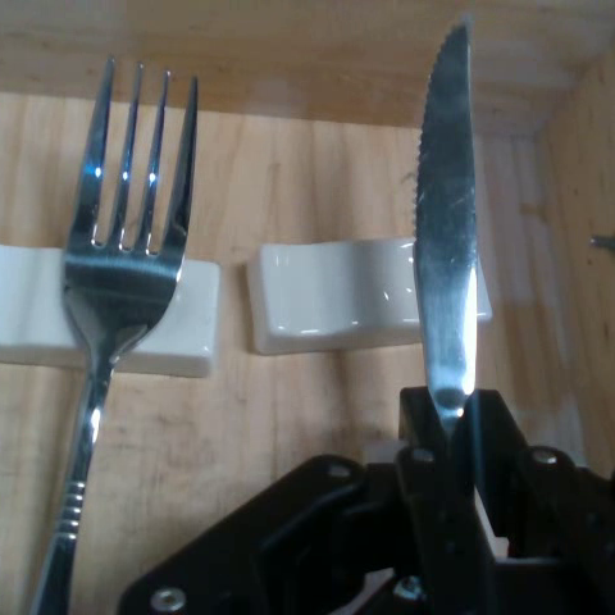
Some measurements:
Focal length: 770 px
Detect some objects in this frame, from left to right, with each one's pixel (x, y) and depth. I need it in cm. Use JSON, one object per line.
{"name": "silver metal fork", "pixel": [115, 292], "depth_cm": 21.4}
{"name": "metal screw", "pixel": [337, 469], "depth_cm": 13.8}
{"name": "white ceramic cutlery rest", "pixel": [352, 294], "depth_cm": 23.9}
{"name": "metal screw", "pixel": [420, 455], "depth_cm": 13.7}
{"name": "metal screw", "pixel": [546, 456], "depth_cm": 13.8}

